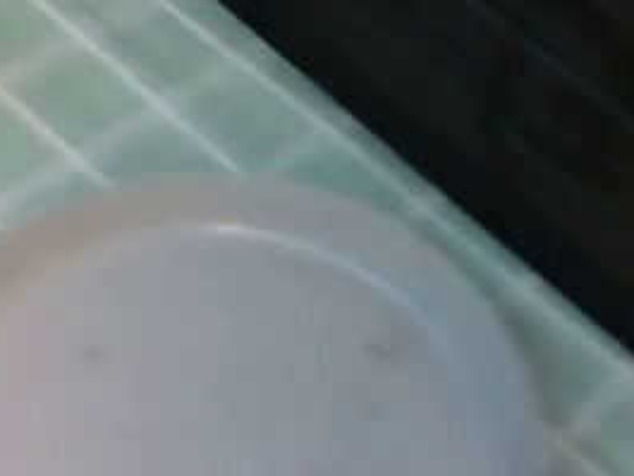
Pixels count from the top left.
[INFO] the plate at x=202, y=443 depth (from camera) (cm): 43.9
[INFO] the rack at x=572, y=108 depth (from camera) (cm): 51.6
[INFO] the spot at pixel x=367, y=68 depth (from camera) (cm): 51.7
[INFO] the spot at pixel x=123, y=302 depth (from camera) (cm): 46.5
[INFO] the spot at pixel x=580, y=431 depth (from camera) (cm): 46.4
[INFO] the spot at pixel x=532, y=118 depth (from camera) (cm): 50.9
